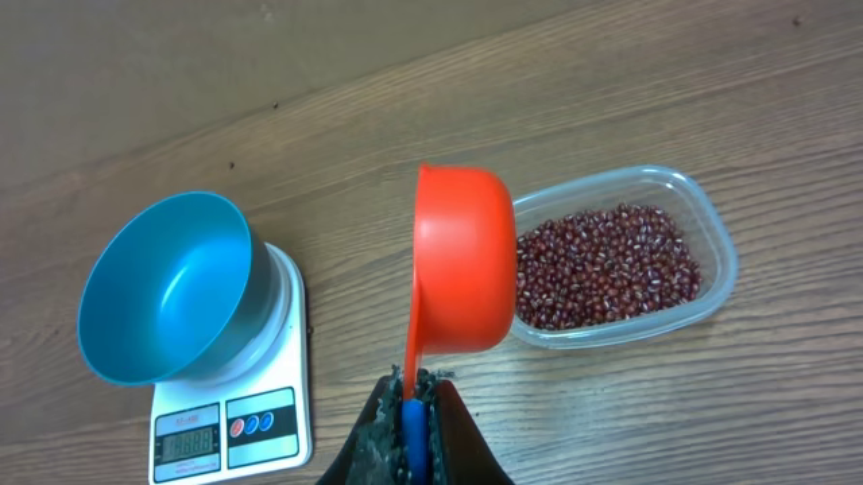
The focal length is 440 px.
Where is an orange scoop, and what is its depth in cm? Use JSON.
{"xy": [463, 301], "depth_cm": 9.3}
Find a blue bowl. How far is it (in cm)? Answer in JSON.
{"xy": [178, 295], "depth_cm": 42.6}
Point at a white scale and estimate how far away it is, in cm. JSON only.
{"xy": [229, 418], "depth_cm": 37.9}
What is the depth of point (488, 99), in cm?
48.5
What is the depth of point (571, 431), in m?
0.32
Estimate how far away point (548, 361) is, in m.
0.35
